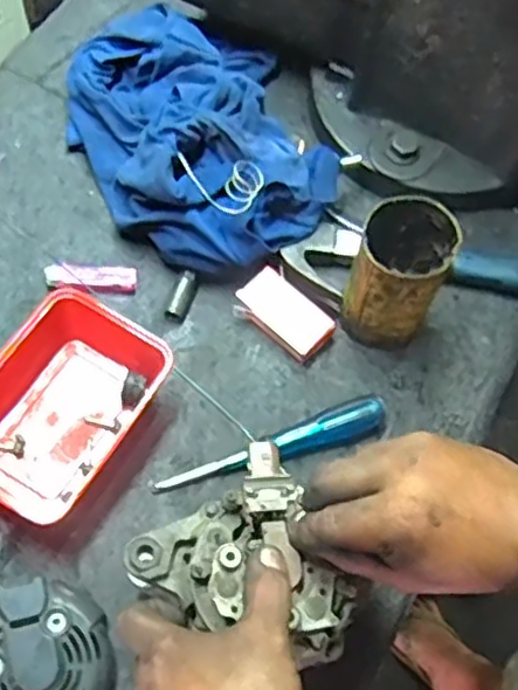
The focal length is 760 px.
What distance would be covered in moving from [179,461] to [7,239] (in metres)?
0.264

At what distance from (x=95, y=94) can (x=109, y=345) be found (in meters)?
0.247

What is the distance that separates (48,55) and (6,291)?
0.289 m

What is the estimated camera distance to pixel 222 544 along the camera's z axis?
1.478 ft

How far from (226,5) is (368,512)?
1.865 ft

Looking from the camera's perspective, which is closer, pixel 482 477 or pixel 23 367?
pixel 482 477

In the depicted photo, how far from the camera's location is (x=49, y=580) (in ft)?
1.800

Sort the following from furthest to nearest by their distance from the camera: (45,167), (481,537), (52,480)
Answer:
1. (45,167)
2. (52,480)
3. (481,537)

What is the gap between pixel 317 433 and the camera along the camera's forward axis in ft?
2.017

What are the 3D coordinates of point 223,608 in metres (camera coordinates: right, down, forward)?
(-0.021, 0.155, 0.432)

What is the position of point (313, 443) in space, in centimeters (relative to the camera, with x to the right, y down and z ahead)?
(4.5, 8.2, 62.0)

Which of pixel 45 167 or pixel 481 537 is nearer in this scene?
pixel 481 537

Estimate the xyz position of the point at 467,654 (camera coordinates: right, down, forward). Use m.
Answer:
(0.340, 0.505, 1.213)

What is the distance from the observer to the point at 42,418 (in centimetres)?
61.2

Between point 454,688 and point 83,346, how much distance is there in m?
0.936

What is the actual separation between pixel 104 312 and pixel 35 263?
0.377 ft

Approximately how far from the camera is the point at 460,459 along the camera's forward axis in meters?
0.404

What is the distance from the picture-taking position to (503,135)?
0.684 m

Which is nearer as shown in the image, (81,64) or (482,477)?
(482,477)

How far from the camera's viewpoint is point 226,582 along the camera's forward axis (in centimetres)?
43.9

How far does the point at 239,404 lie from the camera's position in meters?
0.641

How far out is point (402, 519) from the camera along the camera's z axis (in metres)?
0.376

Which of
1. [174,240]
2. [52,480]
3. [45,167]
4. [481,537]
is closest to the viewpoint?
[481,537]
